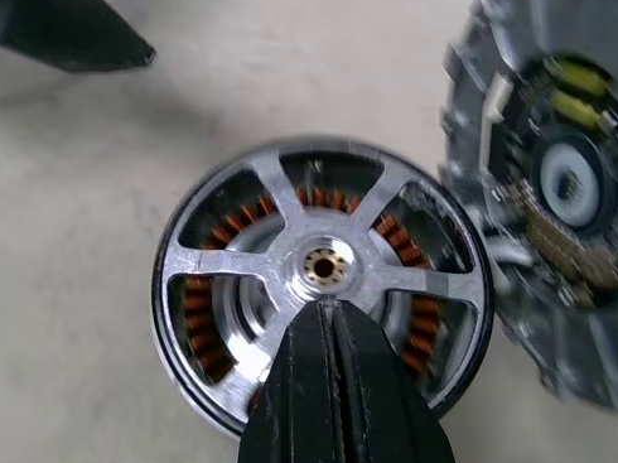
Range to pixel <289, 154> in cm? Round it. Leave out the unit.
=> 12
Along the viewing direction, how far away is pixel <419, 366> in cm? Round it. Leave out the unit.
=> 11
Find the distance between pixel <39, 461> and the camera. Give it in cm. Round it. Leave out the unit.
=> 12
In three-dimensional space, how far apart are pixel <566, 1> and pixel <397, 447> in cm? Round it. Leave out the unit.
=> 8
